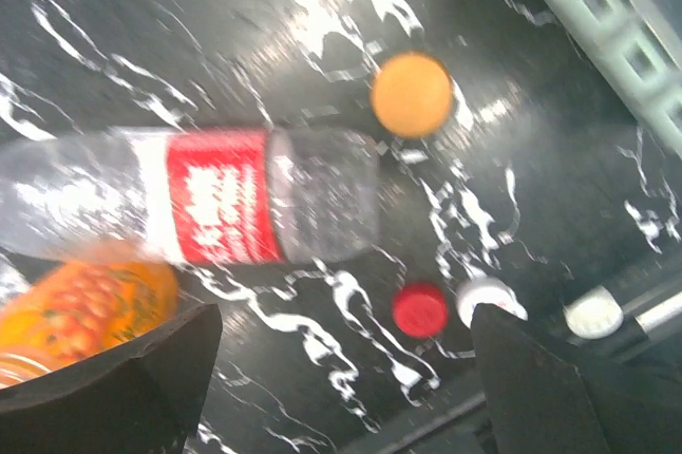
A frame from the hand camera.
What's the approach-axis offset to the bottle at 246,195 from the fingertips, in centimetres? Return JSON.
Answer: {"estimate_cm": 6.3}
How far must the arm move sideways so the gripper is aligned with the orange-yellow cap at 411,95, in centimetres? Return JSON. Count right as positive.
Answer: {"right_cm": 3.2}
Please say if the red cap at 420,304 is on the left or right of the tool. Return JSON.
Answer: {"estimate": "right"}
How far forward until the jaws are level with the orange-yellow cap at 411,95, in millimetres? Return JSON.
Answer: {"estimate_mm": 116}
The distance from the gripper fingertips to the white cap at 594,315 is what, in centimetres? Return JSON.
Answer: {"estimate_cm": 19.8}
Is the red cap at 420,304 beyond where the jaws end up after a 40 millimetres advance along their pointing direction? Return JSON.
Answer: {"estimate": true}
